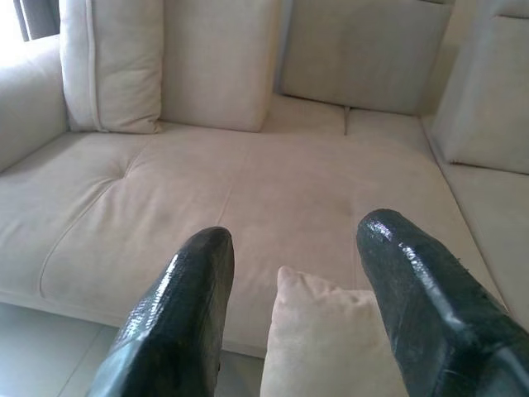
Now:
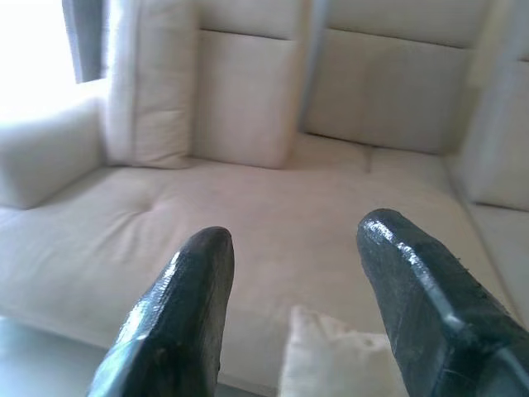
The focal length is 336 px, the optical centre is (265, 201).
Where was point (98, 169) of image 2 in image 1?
[62, 136]
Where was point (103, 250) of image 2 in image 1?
[75, 220]
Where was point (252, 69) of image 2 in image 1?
[225, 23]
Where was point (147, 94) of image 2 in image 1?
[111, 52]
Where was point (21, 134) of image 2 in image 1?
out of view
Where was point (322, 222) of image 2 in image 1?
[302, 185]
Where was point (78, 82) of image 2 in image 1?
[26, 39]
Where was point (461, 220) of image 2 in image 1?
[436, 179]
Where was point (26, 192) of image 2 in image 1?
out of view
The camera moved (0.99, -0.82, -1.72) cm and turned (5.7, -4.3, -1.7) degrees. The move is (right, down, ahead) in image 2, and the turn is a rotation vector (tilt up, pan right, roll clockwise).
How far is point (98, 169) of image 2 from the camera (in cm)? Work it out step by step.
Match in image 1: (62, 136)
Lens distortion: small
With the camera's turn undone = (62, 136) rotated by (-5.7, 4.3, 1.7) degrees = (99, 167)
Parallax in y = 167 - 169 = -2 px, too small to triangulate
Estimated depth ≈ 96.1 cm
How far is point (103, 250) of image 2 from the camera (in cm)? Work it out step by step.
Match in image 1: (75, 220)
Lens distortion: small
With the camera's turn undone = (75, 220) rotated by (-5.7, 4.3, 1.7) degrees = (104, 247)
Parallax in y = 247 - 250 = -3 px, too small to triangulate
Estimated depth ≈ 72.4 cm
